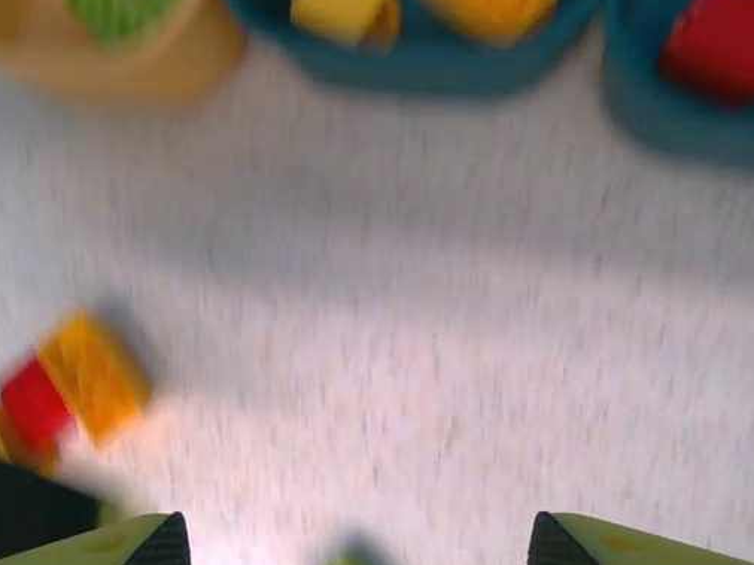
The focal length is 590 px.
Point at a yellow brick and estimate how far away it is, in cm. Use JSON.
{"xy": [346, 3], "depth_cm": 26.7}
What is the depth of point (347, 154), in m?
0.296
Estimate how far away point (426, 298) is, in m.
0.279
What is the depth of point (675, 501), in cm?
24.7
